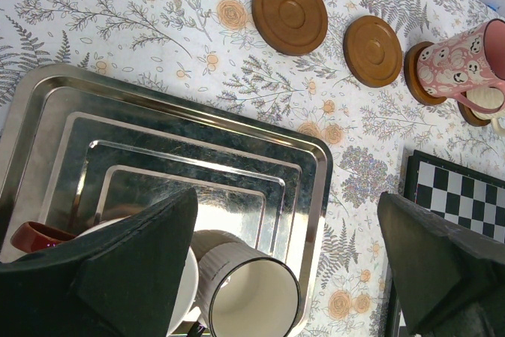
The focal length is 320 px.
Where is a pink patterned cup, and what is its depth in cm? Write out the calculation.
Location: (470, 61)
Endpoints: (457, 34), (490, 113)
Size in pixels = sqrt((490 - 457)^2 + (113 - 34)^2) = 86 px
Real size ≈ 12.6 cm
Depth = focal length * real size / size in pixels = 320 * 12.6 / 86 = 46.9 cm
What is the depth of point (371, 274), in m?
0.479
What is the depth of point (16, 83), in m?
0.295
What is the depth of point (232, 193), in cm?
38.5
